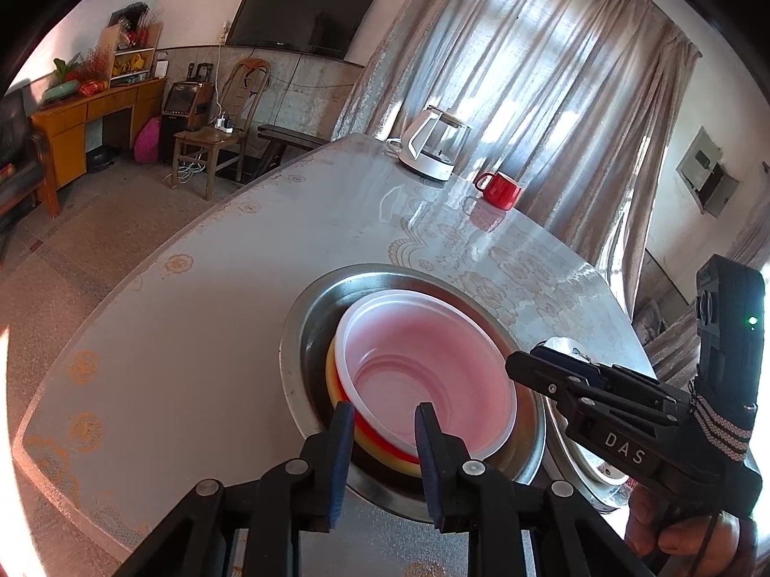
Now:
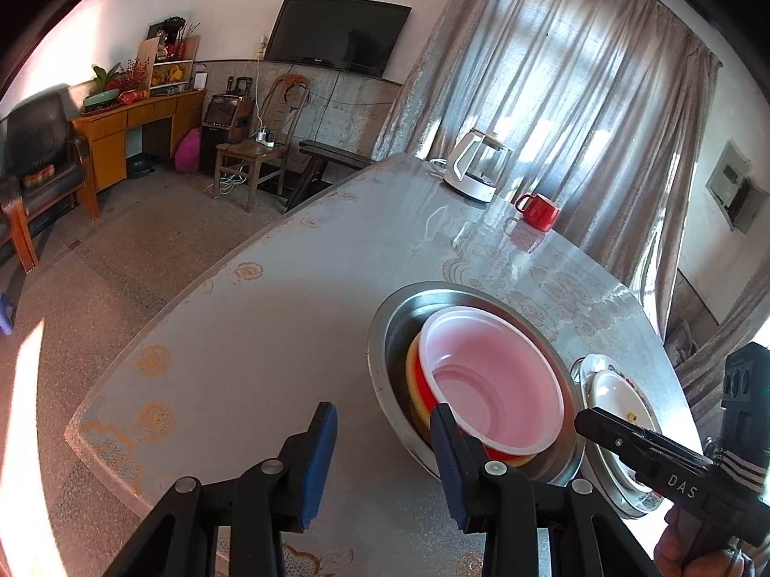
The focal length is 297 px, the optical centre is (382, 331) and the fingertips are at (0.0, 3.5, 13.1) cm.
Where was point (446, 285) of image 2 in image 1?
[383, 267]
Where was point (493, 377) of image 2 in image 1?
[436, 366]
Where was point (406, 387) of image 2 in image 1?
[325, 388]
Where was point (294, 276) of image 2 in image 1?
[225, 266]
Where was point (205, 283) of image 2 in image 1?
[135, 280]
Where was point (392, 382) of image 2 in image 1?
[307, 383]
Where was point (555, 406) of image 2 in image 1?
[507, 395]
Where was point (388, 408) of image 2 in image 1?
[299, 415]
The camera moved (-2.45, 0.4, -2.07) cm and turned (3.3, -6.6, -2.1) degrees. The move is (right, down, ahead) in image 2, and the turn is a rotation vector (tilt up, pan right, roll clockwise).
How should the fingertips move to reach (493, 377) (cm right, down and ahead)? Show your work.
Match in image 1: (436, 366)
Lens distortion: too large to triangulate
Depth by eye ≈ 20.2 cm
Right of the camera ≈ 8.0 cm
Down from the camera ≈ 3.3 cm
From the fingertips = (right, down, depth) - fingertips = (8.0, 3.3, 20.2) - (0.0, 3.5, 13.1) = (8.0, -0.2, 7.1) cm
Between the fingers? no
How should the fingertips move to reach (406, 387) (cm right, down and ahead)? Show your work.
Match in image 1: (325, 388)
Lens distortion: small
Corrected for the turn = (325, 388) rotated by (-3.3, 6.6, 2.1) degrees = (357, 403)
Shift in x = 357 - 406 = -49 px
Pixels from centre = 357 - 382 = -25 px
Depth = (focal length · move right - pixels from centre · move ahead) / shift = (297 · (-2.45) - (-25) · (-2.07)) / (-49) = (-727.65 - 51.75) / (-49) = -779.4 / (-49) = 15.9 cm
Right of the camera = (x - centre x) · depth / focal length = (406 - 382) · 15.9 / 297 = 1.3 cm
Down from the camera = (y - centre y) · depth / focal length = (387 - 331) · 15.9 / 297 = 3.0 cm
From the fingertips = (right, down, depth) - fingertips = (1.3, 3.0, 15.9) - (0.0, 3.5, 13.1) = (1.3, -0.5, 2.8) cm
Between the fingers? no
